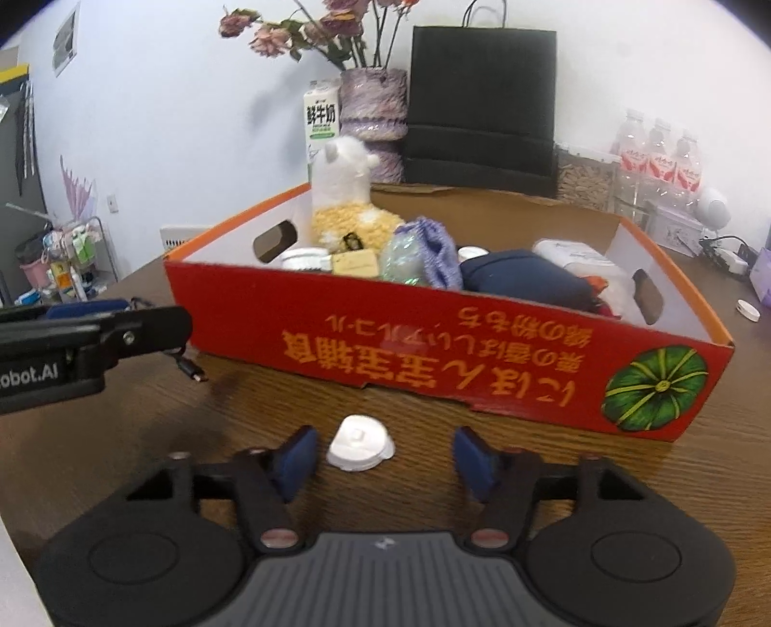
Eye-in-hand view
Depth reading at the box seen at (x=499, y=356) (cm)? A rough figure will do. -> approx. 16 centimeters
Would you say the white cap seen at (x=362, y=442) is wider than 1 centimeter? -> yes
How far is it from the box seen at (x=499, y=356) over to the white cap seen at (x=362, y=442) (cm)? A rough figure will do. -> approx. 7 centimeters
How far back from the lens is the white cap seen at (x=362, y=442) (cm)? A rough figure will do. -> approx. 16 centimeters
